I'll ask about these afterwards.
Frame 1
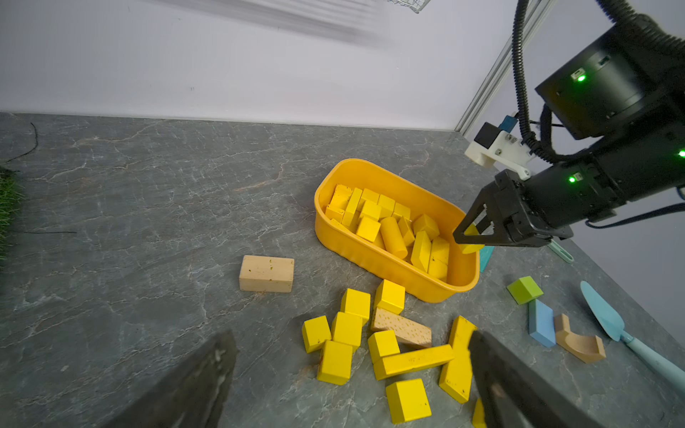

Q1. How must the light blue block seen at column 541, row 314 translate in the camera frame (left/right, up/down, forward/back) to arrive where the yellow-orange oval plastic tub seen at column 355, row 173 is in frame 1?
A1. 0.281 m left, 0.210 m up, 0.056 m forward

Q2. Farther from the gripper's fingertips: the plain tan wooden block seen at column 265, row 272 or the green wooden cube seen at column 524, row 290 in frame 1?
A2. The green wooden cube

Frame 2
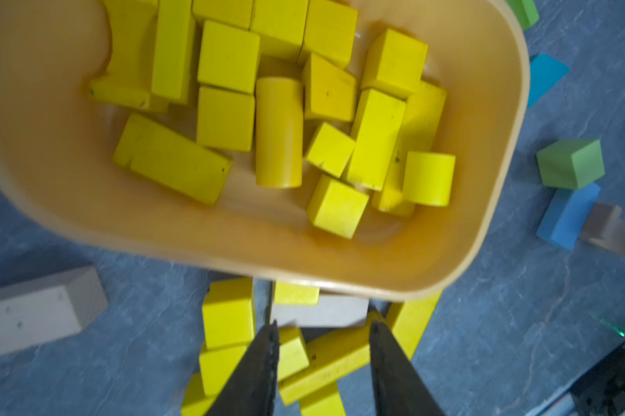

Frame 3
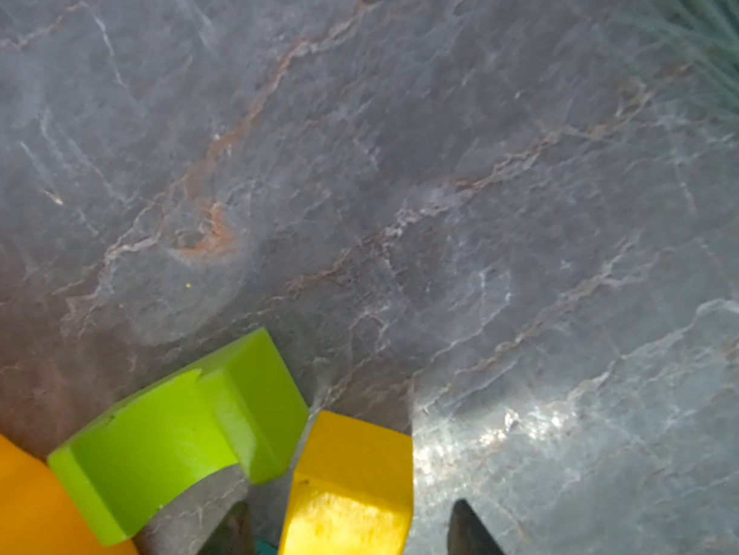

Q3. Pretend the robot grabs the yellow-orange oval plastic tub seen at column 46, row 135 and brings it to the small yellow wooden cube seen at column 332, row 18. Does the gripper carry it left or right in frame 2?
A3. Right

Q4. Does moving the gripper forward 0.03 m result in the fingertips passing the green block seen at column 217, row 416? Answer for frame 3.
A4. Yep

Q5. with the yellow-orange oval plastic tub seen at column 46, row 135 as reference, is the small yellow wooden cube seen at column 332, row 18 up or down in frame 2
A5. Up

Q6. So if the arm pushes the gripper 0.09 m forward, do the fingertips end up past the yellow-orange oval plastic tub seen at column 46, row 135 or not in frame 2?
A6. Yep

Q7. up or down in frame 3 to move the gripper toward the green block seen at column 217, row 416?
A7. Up

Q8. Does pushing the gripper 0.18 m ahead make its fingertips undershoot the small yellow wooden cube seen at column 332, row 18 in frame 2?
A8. Nope

